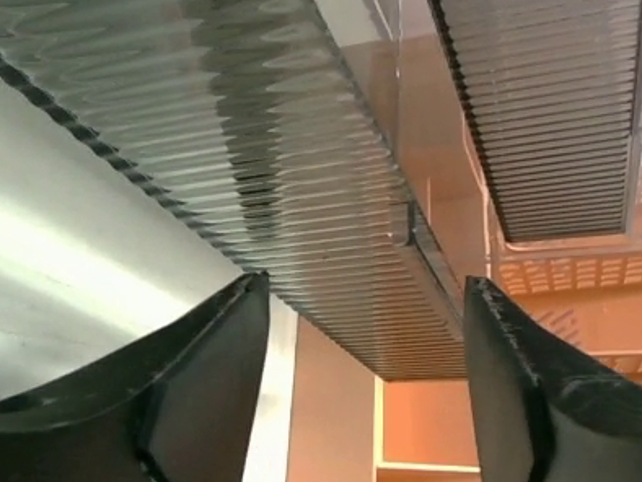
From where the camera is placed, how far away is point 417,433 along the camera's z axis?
344 mm

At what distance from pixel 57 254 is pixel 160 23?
11.0 centimetres

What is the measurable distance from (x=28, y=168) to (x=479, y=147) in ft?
0.432

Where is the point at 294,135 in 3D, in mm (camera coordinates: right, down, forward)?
(-4, -18, 108)

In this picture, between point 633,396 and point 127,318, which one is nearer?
point 633,396

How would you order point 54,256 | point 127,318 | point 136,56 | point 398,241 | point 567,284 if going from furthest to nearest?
point 567,284 > point 127,318 > point 54,256 > point 398,241 > point 136,56

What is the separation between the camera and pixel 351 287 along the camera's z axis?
0.545 feet

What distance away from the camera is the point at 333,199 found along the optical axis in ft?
0.414

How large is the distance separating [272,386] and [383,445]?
86mm

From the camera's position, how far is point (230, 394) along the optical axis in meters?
0.118

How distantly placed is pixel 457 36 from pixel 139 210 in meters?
0.118

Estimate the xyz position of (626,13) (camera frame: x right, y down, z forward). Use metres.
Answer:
(0.072, -0.054, 0.142)

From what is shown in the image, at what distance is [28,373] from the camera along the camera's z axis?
169 millimetres

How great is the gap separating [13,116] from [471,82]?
0.120 m

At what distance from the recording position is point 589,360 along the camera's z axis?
0.295ft

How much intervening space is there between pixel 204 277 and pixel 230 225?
11.4 centimetres

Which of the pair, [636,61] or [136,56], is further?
[636,61]

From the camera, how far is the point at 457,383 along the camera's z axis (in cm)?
34.9

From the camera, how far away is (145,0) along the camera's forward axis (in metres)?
0.085

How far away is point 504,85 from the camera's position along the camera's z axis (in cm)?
17.1

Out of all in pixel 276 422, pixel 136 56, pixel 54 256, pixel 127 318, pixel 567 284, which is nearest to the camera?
pixel 136 56

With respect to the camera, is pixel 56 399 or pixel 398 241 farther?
pixel 398 241

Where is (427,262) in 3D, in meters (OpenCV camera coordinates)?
(0.025, 0.005, 0.149)
